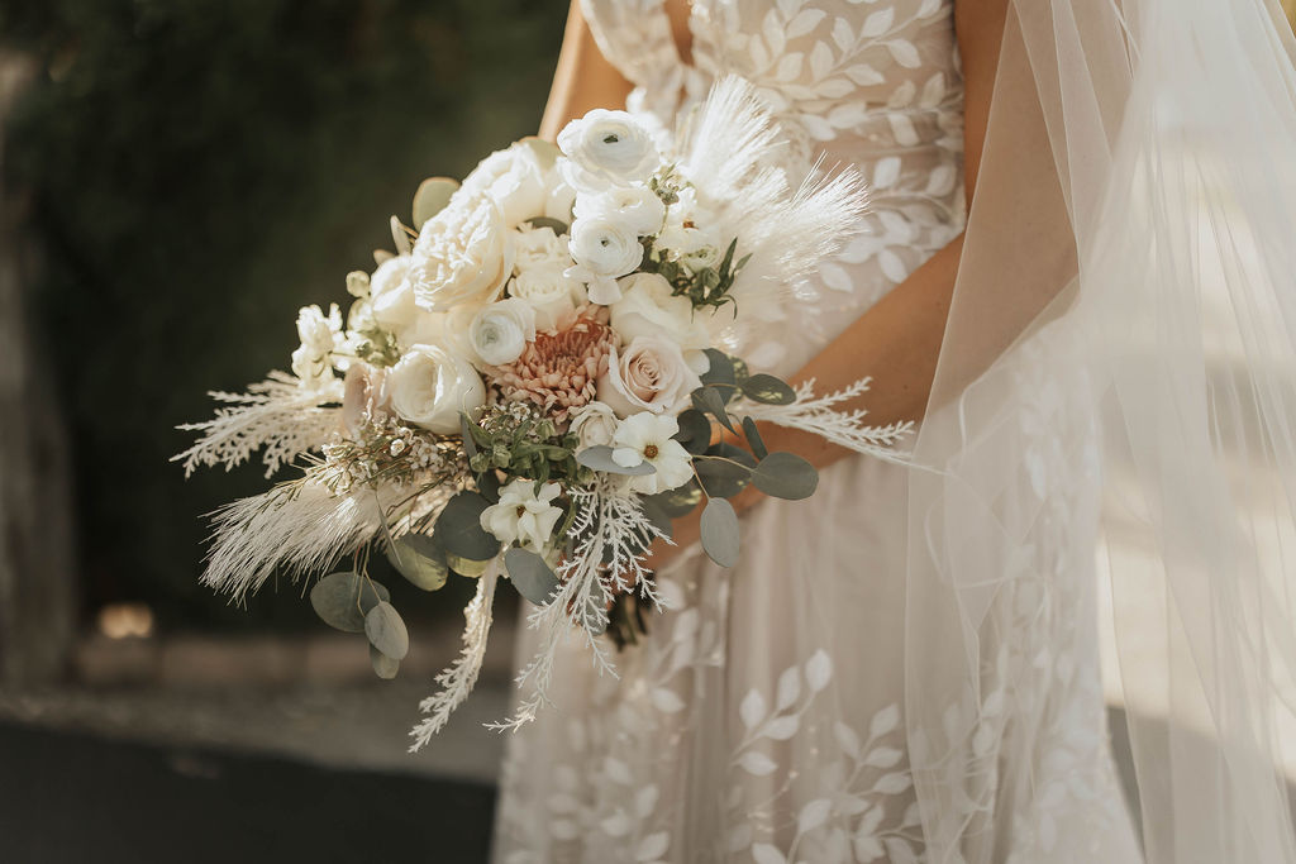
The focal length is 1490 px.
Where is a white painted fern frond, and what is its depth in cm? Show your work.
Location: (589, 587)
Endpoints: (514, 730), (633, 496)
Span in pixels = √((633 − 514)² + (730 − 496)²) = 263 px
True span ≈ 15.4 cm
Distance = focal length × true span ÷ span in pixels = 1490 × 15.4 ÷ 263 = 87.2 cm
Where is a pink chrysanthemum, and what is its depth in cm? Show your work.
Location: (558, 367)
Endpoints: (504, 397), (613, 333)
Span in pixels = √((613 − 504)² + (397 − 333)²) = 126 px
True span ≈ 7.6 cm
Distance = focal length × true span ÷ span in pixels = 1490 × 7.6 ÷ 126 = 89.9 cm
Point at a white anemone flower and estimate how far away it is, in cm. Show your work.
Location: (524, 515)
Endpoints: (482, 529), (560, 490)
Span in pixels = √((560 − 482)² + (529 − 490)²) = 87 px
True span ≈ 5.1 cm
Distance = focal length × true span ÷ span in pixels = 1490 × 5.1 ÷ 87 = 87.3 cm
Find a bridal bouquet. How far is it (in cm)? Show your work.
Location: (539, 386)
Endpoints: (233, 593), (851, 173)
Span in pixels = √((851 − 233)² + (593 − 173)²) = 747 px
True span ≈ 45.3 cm
Distance = focal length × true span ÷ span in pixels = 1490 × 45.3 ÷ 747 = 90.4 cm
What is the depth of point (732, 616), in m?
1.047
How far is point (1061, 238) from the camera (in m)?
0.949
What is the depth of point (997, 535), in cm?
96.9
